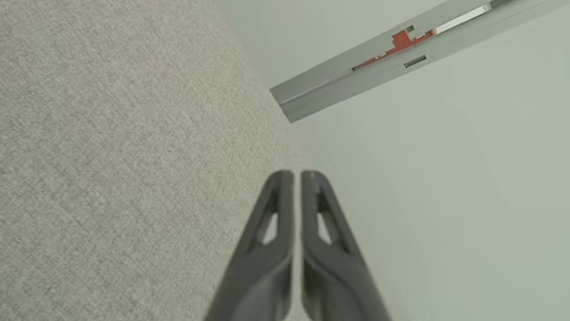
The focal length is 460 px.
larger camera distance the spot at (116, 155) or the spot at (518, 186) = the spot at (518, 186)
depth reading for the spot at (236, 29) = 74.1 centimeters
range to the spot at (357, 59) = 74.2 centimeters
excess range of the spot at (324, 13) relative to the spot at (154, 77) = 43.3 centimeters
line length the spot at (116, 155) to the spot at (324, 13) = 55.3 centimeters
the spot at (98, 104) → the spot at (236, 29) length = 54.6 centimeters
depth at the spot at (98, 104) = 22.6 centimeters
